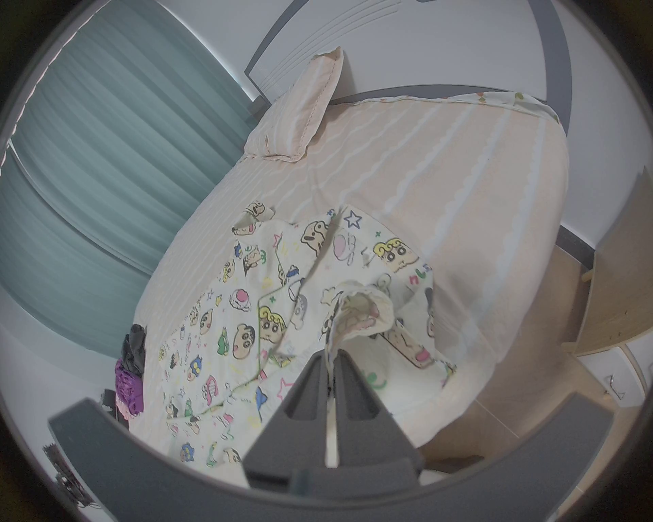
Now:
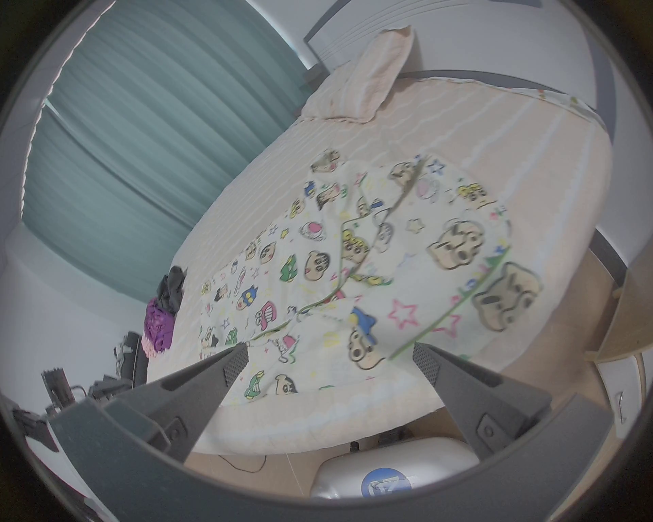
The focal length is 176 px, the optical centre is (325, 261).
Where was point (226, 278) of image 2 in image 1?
[177, 344]
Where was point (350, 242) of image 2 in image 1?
[267, 319]
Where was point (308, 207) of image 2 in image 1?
[237, 270]
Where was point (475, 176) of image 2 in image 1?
[398, 223]
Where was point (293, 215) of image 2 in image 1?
[225, 279]
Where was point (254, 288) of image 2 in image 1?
[199, 358]
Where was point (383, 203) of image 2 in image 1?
[298, 271]
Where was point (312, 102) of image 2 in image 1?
[252, 139]
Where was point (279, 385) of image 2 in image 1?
[230, 455]
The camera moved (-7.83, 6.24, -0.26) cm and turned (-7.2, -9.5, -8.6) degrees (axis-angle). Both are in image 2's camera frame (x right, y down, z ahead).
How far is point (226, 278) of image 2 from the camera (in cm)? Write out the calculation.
Same point in image 1: (177, 344)
Lens distortion: too large to triangulate
Estimated depth ≈ 41.5 cm
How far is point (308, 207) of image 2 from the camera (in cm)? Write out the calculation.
Same point in image 1: (237, 270)
Lens distortion: too large to triangulate
Estimated depth ≈ 33.9 cm
